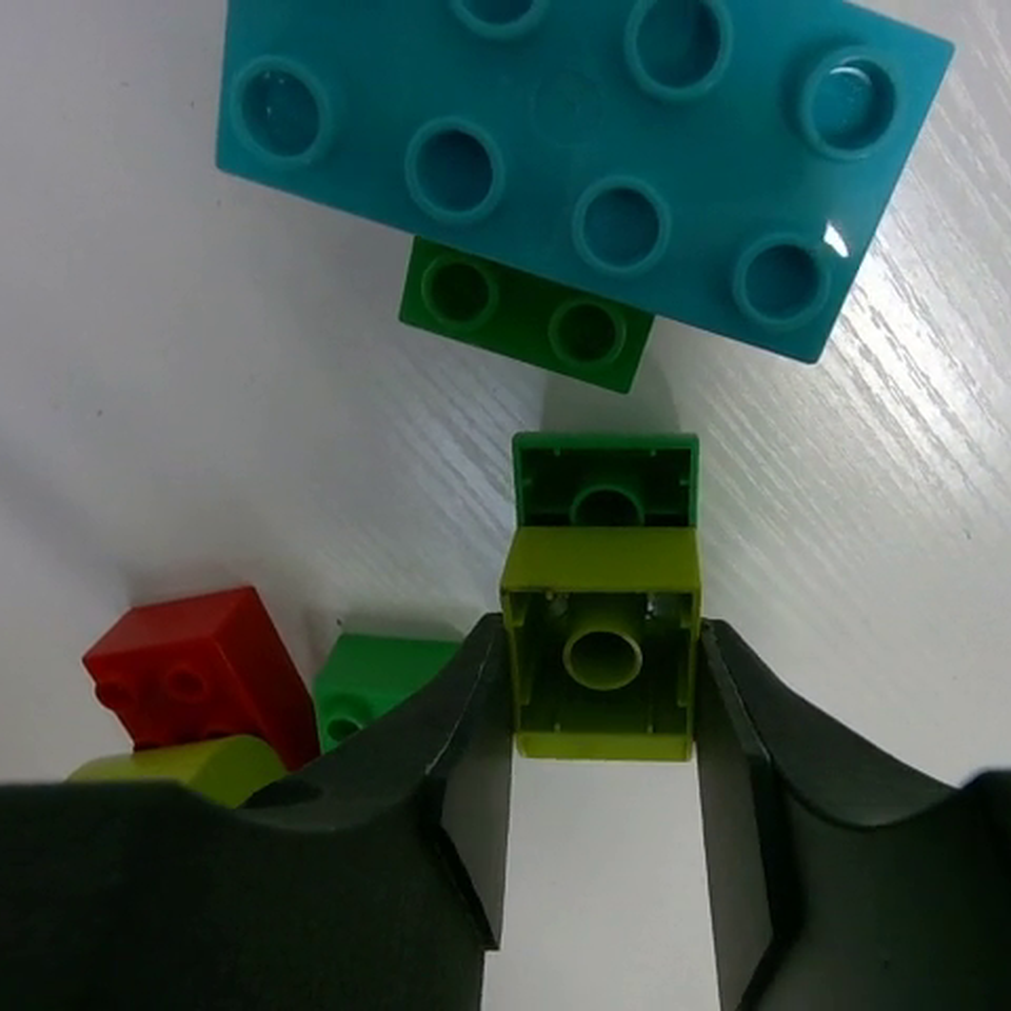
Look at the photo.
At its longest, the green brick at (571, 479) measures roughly 3.1 centimetres.
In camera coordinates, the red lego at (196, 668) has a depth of 16.7 centimetres.
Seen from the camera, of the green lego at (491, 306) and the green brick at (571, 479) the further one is the green brick.
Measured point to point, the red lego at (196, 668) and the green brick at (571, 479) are 8.9 centimetres apart.
